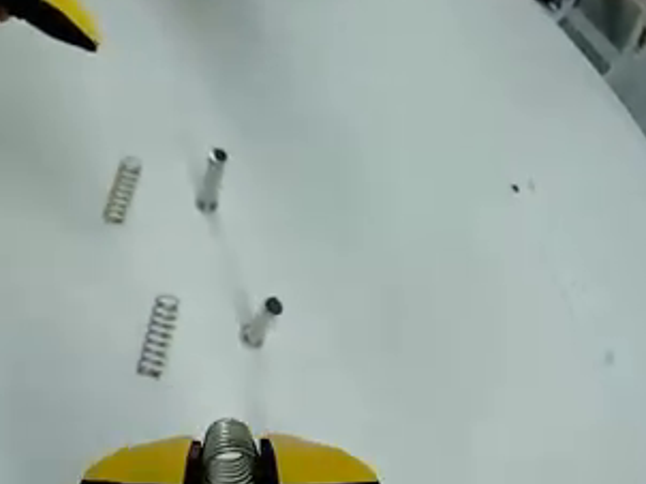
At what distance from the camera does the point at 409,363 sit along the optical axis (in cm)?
32.5

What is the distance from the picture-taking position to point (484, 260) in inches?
16.00

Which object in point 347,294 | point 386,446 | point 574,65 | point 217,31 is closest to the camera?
point 386,446

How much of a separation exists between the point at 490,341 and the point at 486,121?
0.291 m

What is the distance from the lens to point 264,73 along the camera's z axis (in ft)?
1.408

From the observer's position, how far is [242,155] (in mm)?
366

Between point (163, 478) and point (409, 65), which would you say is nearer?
point (163, 478)

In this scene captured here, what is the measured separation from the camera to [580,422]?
36.2 cm

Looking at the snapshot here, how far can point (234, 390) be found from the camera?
270 millimetres

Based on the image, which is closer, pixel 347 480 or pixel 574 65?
pixel 347 480

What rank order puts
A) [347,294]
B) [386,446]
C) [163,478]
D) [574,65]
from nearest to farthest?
1. [163,478]
2. [386,446]
3. [347,294]
4. [574,65]

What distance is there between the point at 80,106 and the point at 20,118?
54mm

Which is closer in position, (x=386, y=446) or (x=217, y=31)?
(x=386, y=446)

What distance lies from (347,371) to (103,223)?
20.0cm

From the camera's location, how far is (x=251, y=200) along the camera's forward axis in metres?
0.346

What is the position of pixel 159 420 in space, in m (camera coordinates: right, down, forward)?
(-0.093, 0.108, 0.243)

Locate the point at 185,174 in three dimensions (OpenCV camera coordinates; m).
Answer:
(-0.105, -0.053, 0.336)

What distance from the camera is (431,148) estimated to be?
18.01 inches

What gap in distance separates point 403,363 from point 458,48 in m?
0.492

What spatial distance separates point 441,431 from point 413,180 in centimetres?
22.4

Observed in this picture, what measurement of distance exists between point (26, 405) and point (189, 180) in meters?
0.202

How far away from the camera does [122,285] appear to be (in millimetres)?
275

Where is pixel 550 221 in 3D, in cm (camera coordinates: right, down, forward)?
(26.8, -2.3, 48.1)
